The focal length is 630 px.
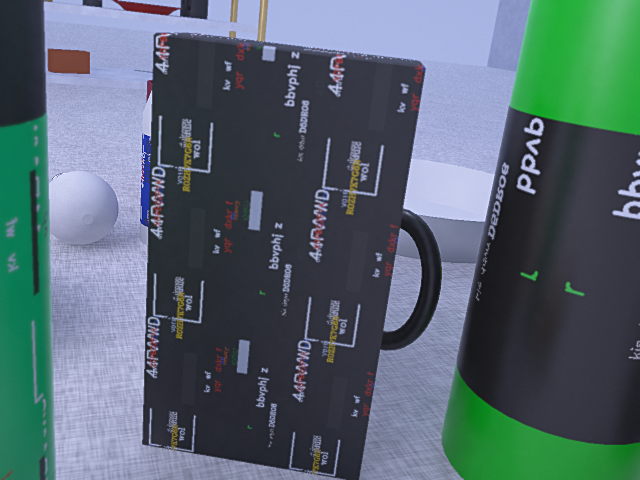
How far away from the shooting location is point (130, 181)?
66.4cm

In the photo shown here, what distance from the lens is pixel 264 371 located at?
0.25 metres

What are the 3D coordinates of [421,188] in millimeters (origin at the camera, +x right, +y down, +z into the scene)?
(115, -58, 714)

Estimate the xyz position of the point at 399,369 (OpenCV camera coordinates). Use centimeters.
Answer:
(4.5, 7.3, 35.5)

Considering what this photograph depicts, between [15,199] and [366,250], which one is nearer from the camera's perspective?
[15,199]

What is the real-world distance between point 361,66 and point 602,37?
78 millimetres

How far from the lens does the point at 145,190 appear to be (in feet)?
1.58

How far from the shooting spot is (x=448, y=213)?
0.67m

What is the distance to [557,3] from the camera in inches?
8.49

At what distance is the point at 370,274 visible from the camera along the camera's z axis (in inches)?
9.17

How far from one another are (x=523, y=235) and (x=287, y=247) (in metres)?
0.09

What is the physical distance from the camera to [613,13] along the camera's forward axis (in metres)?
0.20

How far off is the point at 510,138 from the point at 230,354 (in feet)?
0.45

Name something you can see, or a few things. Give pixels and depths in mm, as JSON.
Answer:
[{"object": "box", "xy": [271, 246], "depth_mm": 234}]

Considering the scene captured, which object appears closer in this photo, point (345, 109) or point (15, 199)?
point (15, 199)

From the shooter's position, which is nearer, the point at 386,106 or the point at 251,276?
the point at 386,106

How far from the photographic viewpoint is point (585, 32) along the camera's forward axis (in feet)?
0.68

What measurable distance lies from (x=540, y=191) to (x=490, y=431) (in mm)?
100
